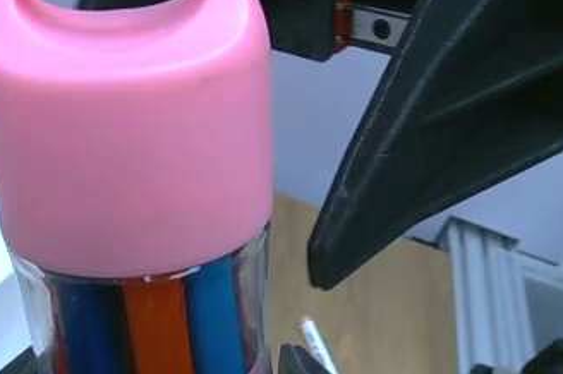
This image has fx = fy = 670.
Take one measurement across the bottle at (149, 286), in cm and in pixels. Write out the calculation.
Real span ~ 3.7 cm
Edges: (25, 310), (267, 265)
Span in the image = sqrt((267 - 25)**2 + (310 - 265)**2) = 246 px
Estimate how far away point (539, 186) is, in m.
0.752
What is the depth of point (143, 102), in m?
0.078
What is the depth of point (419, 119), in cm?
13.0
